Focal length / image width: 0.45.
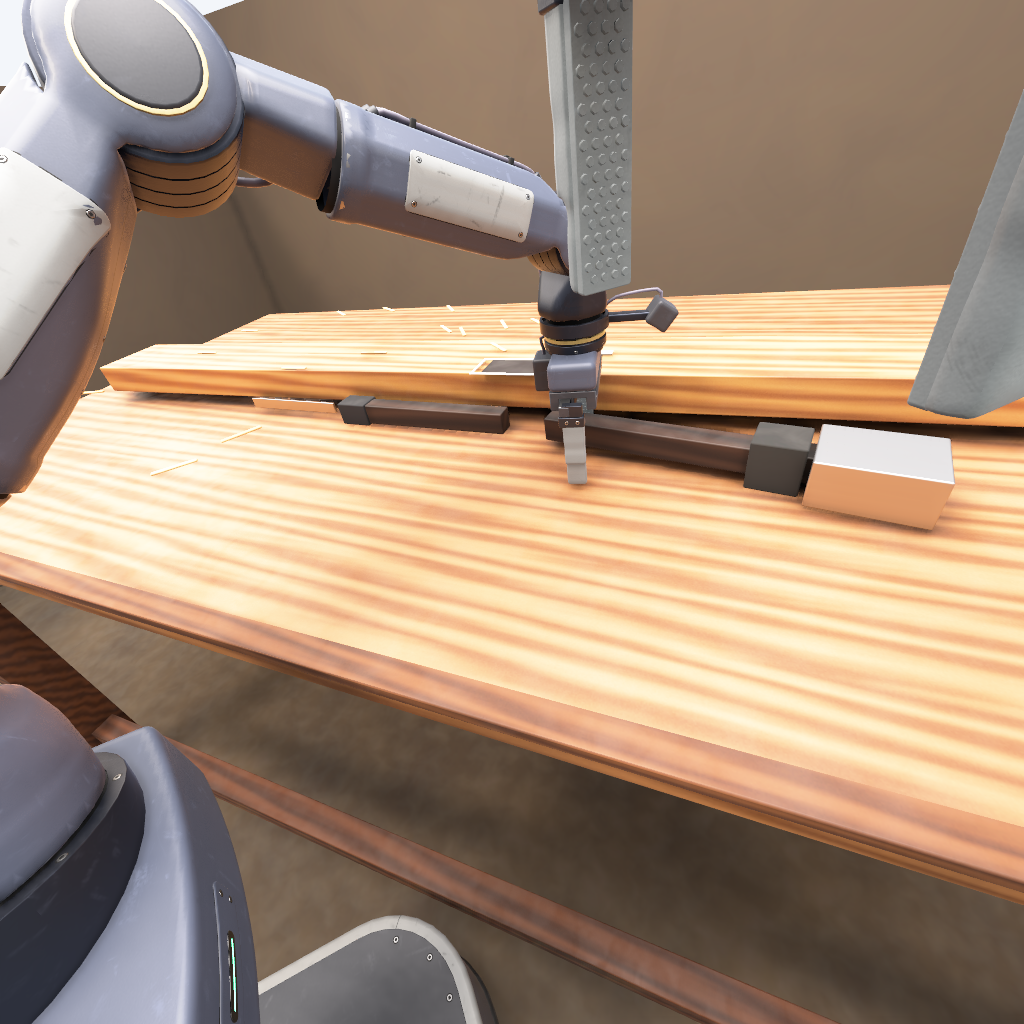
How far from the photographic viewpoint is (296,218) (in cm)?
252.4

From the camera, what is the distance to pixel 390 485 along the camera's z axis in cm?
60.8

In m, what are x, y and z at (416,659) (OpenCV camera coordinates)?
(-0.077, 0.118, 0.393)

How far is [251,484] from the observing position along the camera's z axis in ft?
2.165

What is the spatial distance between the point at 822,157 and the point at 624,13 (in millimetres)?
2152

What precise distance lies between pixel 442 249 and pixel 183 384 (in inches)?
70.02

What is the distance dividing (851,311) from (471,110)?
1.844 meters

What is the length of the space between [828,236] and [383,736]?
7.329 ft

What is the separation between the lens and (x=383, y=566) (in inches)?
19.22

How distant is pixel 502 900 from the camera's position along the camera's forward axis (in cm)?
73.1

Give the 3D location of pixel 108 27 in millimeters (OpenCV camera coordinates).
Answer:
(-198, -238, 240)

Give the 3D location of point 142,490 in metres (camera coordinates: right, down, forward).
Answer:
(-0.521, -0.030, 0.690)

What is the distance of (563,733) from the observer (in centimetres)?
32.8

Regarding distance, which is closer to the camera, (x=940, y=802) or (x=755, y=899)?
(x=940, y=802)

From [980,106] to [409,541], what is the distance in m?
2.211

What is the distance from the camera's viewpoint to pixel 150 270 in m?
2.264

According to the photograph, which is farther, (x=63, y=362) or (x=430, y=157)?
(x=430, y=157)

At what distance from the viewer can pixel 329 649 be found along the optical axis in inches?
16.27

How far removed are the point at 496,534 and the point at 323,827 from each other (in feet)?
2.291

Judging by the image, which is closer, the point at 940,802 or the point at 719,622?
the point at 940,802

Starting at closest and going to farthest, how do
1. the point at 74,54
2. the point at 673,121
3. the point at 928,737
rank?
the point at 74,54, the point at 928,737, the point at 673,121

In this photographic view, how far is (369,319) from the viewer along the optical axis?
1.271m

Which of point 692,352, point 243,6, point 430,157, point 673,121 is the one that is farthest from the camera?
point 243,6
